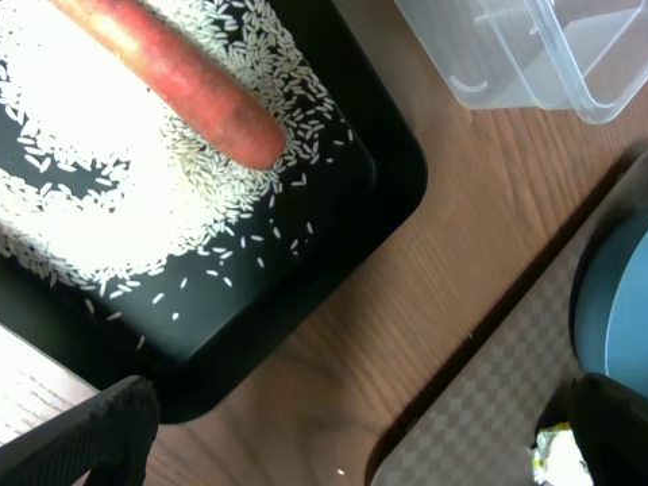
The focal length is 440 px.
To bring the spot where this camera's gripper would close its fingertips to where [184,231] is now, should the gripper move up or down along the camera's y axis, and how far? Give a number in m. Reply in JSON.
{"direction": "up", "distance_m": 0.040}

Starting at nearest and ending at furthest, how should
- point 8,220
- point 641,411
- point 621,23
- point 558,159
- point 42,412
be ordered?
1. point 641,411
2. point 8,220
3. point 42,412
4. point 621,23
5. point 558,159

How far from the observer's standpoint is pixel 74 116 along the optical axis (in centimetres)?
20.0

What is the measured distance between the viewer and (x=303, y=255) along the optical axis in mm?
254

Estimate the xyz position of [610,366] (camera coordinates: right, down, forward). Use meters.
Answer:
(0.272, 0.117, 0.389)

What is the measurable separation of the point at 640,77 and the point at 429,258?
15.6cm

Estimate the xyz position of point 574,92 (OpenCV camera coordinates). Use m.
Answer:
(0.116, -0.070, 0.192)

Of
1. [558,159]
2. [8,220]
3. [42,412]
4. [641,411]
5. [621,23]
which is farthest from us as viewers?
[558,159]

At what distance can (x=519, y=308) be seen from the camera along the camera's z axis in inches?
12.95

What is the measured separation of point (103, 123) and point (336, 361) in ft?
0.602

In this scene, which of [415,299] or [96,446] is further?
[415,299]

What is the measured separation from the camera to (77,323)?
21.1 centimetres

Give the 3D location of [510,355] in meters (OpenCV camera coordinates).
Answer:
(0.148, 0.089, 0.334)

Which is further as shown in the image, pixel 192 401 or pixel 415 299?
pixel 415 299

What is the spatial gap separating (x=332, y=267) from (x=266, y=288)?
1.62 inches

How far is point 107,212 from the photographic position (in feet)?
0.696

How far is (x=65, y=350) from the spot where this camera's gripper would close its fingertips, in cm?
14.4

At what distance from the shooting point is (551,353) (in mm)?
355

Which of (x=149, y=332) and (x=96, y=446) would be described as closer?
(x=96, y=446)

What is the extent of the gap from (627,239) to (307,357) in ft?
0.882

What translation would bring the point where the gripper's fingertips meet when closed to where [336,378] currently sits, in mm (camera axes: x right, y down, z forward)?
(1, 54, 188)

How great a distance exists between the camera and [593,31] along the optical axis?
255mm

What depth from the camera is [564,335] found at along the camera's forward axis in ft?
1.179

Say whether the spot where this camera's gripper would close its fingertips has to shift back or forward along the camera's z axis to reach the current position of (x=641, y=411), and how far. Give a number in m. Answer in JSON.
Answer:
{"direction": "back", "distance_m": 0.025}

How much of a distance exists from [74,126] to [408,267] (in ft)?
0.651

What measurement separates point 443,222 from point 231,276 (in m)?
0.145

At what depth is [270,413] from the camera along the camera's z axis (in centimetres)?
26.8
